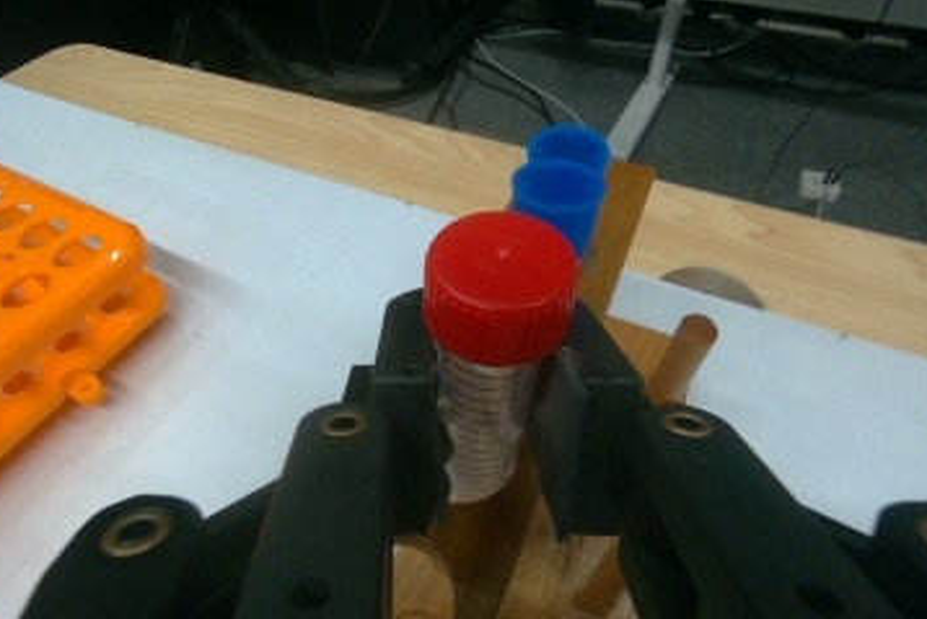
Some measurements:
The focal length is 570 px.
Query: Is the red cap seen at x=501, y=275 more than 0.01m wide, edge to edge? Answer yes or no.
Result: yes
